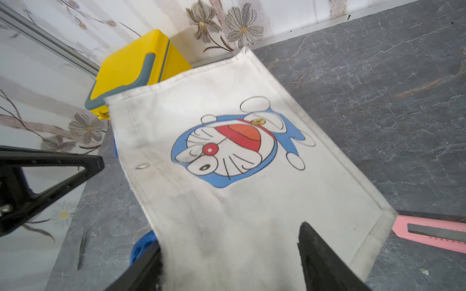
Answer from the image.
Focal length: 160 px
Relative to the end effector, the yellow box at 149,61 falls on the left.
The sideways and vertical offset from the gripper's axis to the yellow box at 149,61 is 6.8 in to the left and 3.0 in up.
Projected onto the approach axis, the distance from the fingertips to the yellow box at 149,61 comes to 11.4 in.
